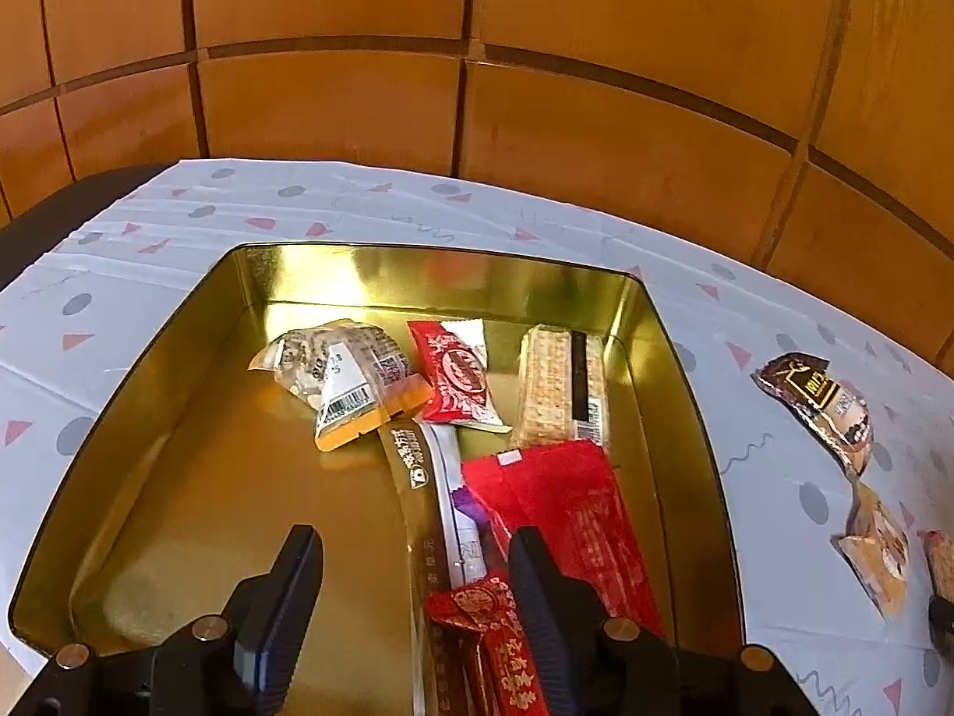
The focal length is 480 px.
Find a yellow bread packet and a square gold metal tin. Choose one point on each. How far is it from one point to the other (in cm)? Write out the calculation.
Yellow bread packet: at (344, 368), depth ≈ 23.7 cm
Square gold metal tin: at (180, 498), depth ≈ 21.8 cm
Gap across the image ≈ 10.6 cm
Depth gap = 23.7 − 21.8 = 1.9 cm
Distance = √(gap across the image² + depth gap²) = √(10.6² + 1.9²) = 10.8 cm
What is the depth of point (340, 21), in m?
0.413
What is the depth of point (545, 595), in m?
0.088
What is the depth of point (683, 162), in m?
0.410
